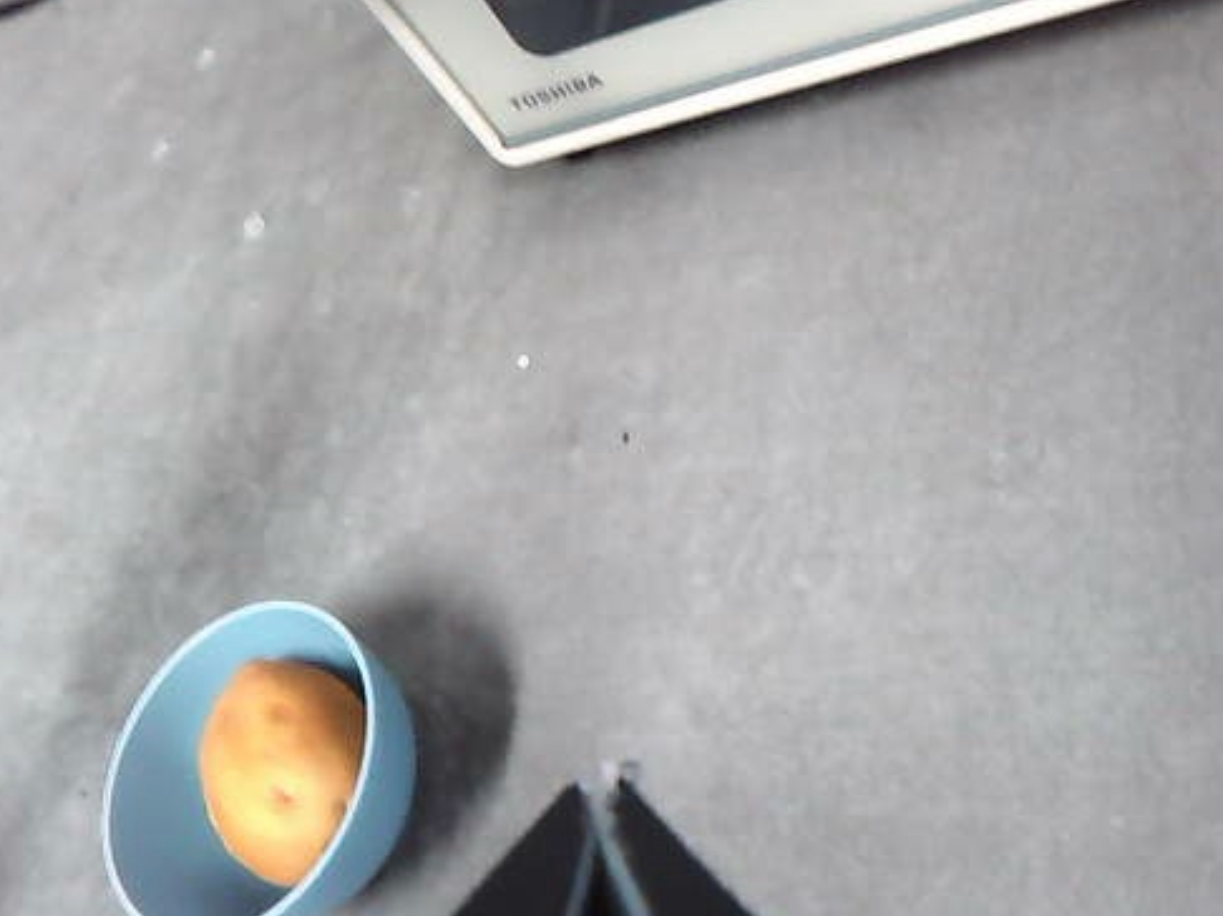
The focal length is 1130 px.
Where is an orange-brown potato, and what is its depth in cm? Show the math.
Pixel: (280, 743)
Opposite edges: (232, 854), (323, 672)
Size in the image = √((323 − 232)² + (854 − 672)²) = 203 px
Real size ≈ 6.8 cm
Distance = focal length × real size / size in the image = 1130 × 6.8 / 203 = 37.9 cm
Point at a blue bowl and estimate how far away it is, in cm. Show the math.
Pixel: (187, 889)
Opposite edges: (103, 819), (409, 717)
Size in the image = √((409 − 103)² + (819 − 717)²) = 323 px
Real size ≈ 12.0 cm
Distance = focal length × real size / size in the image = 1130 × 12.0 / 323 = 42.0 cm
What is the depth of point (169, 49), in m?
0.724
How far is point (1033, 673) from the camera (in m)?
0.331
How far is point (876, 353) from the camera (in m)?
0.394
